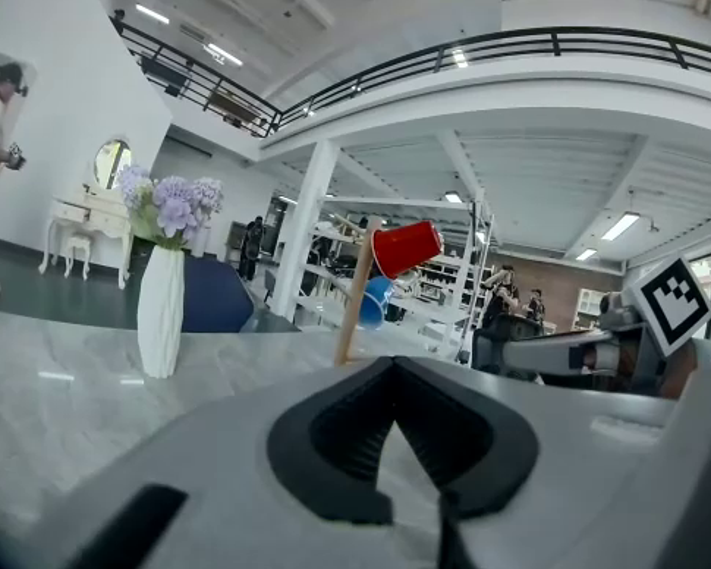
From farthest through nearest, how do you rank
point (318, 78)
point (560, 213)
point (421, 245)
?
point (318, 78) → point (560, 213) → point (421, 245)

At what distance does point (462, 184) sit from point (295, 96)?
554.1 cm

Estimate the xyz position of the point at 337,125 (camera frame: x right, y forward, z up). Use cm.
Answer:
(-28.3, 240.3, 201.3)

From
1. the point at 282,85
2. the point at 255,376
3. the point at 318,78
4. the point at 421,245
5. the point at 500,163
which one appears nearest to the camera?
the point at 421,245

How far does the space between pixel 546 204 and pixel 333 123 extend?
3.53 m

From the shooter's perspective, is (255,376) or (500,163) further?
(500,163)

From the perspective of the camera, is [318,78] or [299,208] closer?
[299,208]

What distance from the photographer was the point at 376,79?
2.44 metres

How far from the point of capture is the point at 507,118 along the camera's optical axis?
1.19 metres

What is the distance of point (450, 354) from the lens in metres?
1.75

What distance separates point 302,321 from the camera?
3.26 meters

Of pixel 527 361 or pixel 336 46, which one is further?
pixel 336 46

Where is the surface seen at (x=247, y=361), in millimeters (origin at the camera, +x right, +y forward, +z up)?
(-236, 466, -170)

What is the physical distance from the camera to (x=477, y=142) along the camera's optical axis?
197.4 centimetres

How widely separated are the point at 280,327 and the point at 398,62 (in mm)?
3754

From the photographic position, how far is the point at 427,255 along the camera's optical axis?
0.938 ft

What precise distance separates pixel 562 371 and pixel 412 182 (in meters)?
4.32

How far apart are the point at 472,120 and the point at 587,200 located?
241.1cm

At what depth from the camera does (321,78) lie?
409.5cm

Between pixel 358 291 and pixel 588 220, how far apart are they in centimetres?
460.0

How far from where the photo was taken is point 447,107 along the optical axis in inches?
56.17

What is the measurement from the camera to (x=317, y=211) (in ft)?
9.02

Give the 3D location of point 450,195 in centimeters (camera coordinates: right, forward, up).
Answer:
(147.5, 305.0, 137.2)
